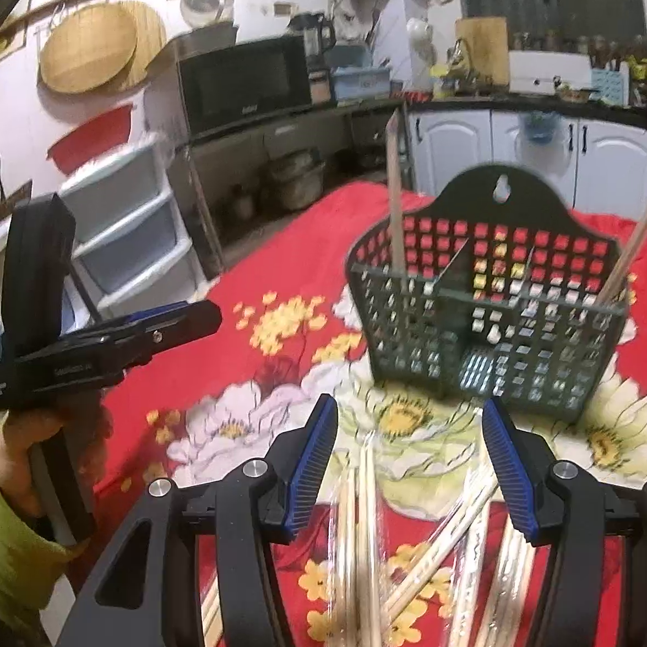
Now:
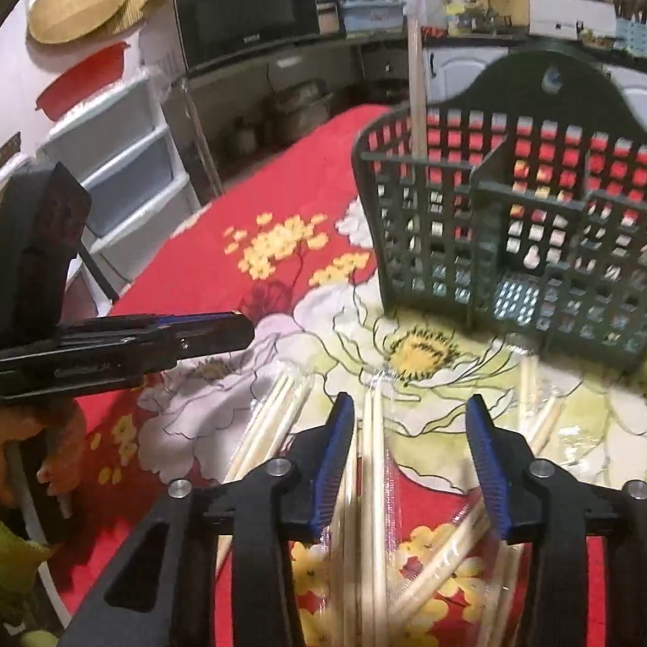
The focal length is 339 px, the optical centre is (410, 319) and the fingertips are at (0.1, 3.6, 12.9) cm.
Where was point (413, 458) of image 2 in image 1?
[397, 495]
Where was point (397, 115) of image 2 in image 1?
[380, 226]
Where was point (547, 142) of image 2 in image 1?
[499, 242]
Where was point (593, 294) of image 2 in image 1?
[533, 368]
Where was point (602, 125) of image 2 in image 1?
[544, 224]
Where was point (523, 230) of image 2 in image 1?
[485, 313]
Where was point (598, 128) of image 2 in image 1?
[540, 227]
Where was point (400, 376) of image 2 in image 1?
[387, 435]
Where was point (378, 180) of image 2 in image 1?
[365, 286]
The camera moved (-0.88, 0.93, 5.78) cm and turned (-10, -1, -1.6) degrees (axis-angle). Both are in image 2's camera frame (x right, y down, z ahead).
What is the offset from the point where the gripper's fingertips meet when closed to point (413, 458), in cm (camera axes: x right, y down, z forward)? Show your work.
In image 1: (397, 495)
Lens distortion: too large to triangulate
Depth ≈ 15.6 cm
Right of the camera ≈ 0.1 cm
Down from the camera ≈ 6.8 cm
Offset = (right, down, depth) - fingertips = (0.1, 6.8, 15.6) - (0.1, 3.6, 12.9) = (0.0, 3.2, 2.7) cm
Between the fingers? no
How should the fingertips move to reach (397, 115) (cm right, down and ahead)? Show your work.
In image 1: (380, 226)
Lens distortion: too large to triangulate
Depth ≈ 17.3 cm
Right of the camera ≈ -0.7 cm
Down from the camera ≈ -12.0 cm
Offset = (right, down, depth) - fingertips = (-0.7, -12.0, 17.3) - (0.1, 3.6, 12.9) = (-0.8, -15.6, 4.4) cm
Between the fingers? no
